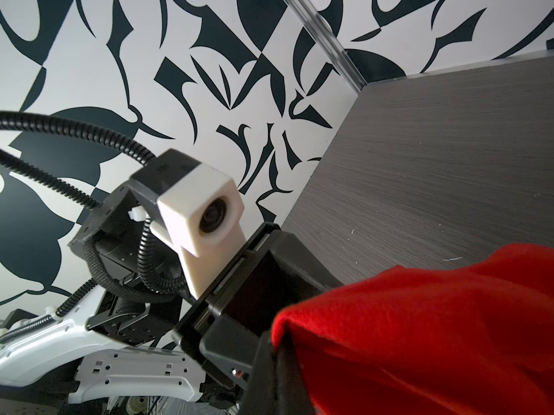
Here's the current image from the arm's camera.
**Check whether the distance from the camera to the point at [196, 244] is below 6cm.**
no

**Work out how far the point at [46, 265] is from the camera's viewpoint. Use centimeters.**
around 54.9cm

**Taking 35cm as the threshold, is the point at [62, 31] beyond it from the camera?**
yes

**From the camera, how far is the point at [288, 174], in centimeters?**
around 75.6cm

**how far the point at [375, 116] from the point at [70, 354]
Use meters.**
around 0.723m

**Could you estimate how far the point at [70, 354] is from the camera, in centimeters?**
around 28.9cm

